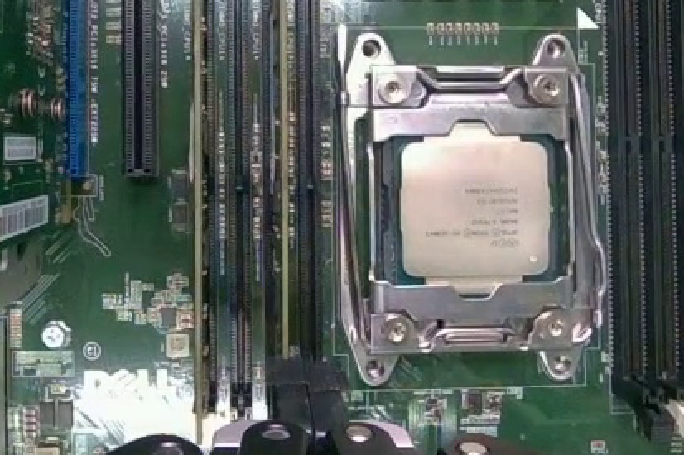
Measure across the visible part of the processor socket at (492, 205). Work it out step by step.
True size ≈ 7.7 cm
Edge pixels: (337, 205), (593, 205)
Apparent size = 593 − 337 = 256 px
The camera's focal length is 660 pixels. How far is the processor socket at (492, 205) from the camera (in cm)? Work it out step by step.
Depth = focal length × true size ÷ apparent size = 660 × 7.7 ÷ 256 = 19.9 cm
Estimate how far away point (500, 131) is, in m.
0.189
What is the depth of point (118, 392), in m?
0.190
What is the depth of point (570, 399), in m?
0.194
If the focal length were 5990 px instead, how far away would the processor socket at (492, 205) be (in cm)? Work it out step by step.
Depth = focal length × true size ÷ apparent size = 5990 × 7.7 ÷ 256 = 180.2 cm
